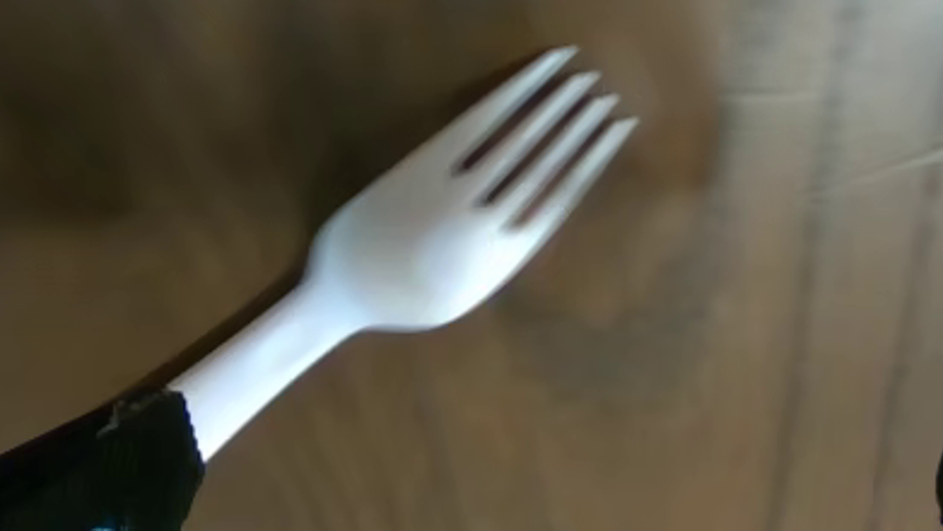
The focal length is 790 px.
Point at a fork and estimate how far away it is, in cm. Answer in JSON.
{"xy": [432, 237], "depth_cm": 12.3}
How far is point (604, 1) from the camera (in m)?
0.112
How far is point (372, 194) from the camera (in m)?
0.122
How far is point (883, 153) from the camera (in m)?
0.127
